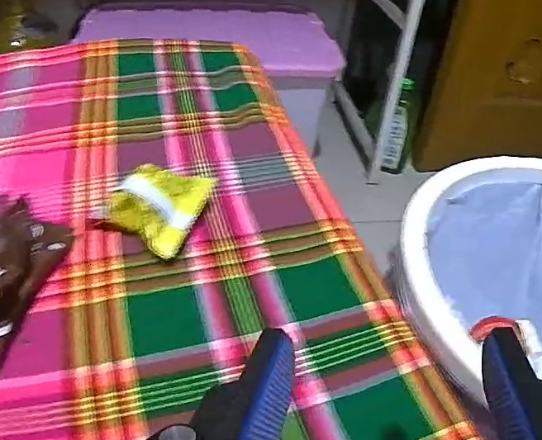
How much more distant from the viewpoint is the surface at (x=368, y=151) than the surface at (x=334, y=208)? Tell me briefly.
91.9 cm farther.
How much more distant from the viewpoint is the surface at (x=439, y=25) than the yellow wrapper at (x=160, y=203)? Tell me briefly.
82.3 cm farther.
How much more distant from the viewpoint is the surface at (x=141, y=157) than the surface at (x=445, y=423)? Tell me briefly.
13.0 cm farther.
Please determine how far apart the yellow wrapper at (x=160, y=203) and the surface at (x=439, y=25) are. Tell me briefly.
Best guess: 103.3 cm.
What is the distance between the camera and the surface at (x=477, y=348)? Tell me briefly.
Estimated at 21.3 cm.
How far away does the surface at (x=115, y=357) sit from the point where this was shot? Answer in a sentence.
The surface at (x=115, y=357) sits about 21.1 cm away.
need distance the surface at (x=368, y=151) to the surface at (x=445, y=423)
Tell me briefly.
Roughly 106.9 cm.
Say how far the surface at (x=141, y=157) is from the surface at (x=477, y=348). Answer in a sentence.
I get 23.1 cm.
